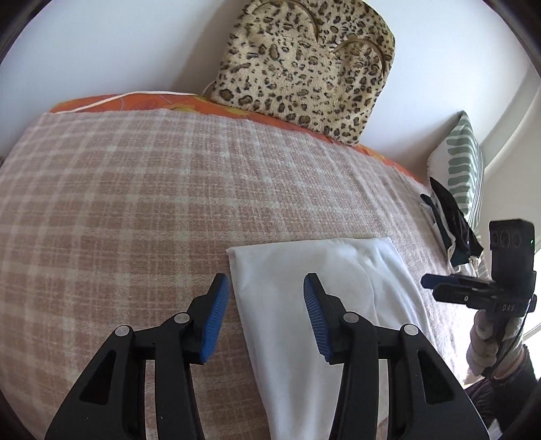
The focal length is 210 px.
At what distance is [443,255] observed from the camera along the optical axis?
36.3 centimetres

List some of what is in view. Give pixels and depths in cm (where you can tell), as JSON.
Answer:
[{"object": "green-striped pillow", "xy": [464, 163]}, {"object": "plaid blanket", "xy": [135, 210], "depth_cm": 15.8}, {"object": "orange sheet", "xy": [112, 101], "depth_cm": 23.7}]

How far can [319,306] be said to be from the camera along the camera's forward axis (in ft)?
0.279

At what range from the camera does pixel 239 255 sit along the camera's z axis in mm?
161

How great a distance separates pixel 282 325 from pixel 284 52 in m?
0.422

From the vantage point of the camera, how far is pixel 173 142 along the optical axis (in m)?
0.225

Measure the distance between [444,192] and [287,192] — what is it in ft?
1.599

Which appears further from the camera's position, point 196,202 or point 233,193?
point 233,193

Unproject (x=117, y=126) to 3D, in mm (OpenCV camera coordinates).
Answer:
(-204, -134, 207)

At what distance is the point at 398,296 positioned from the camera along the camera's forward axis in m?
0.198

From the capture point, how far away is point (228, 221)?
0.190 meters

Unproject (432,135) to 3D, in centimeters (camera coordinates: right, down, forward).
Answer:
(70.5, -37.5, 61.4)

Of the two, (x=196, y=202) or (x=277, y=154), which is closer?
(x=196, y=202)

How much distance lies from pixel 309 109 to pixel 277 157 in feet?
0.609

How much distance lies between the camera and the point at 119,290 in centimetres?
11.7

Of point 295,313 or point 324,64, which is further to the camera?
point 324,64

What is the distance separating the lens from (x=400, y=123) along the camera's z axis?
1.806 feet

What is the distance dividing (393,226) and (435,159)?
0.671 metres
